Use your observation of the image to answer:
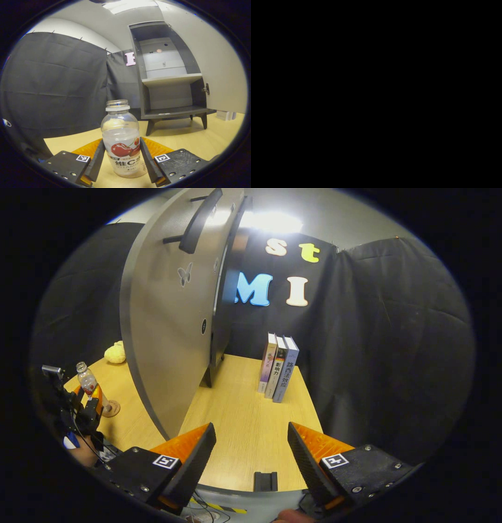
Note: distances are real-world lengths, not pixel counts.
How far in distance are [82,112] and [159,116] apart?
0.510m

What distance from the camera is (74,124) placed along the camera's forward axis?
45.8cm

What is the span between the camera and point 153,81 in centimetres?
25.5

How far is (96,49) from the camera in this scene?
28.92 inches

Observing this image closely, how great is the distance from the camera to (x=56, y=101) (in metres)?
0.394

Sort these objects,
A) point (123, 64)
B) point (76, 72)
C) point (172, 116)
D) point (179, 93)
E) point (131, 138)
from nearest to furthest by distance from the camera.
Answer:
point (131, 138) < point (172, 116) < point (179, 93) < point (76, 72) < point (123, 64)

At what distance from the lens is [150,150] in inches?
3.54

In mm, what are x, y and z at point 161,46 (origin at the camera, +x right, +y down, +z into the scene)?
(205, -301, 370)

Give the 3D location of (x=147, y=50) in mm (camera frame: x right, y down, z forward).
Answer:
(124, -274, 402)

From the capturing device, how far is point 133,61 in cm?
72.2

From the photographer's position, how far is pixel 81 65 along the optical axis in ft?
1.877

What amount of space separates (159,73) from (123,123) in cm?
35.3

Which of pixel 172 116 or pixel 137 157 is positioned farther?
pixel 172 116

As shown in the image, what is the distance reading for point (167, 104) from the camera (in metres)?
0.360

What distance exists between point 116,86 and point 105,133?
60.5cm

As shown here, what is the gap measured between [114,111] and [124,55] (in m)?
0.797

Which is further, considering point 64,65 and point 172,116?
point 64,65

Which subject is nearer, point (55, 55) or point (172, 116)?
point (172, 116)

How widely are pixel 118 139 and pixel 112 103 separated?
0.190 feet

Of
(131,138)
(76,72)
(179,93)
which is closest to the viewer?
(131,138)

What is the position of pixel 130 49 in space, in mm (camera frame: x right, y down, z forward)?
(54, -520, 759)

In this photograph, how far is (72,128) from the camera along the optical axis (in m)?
0.443
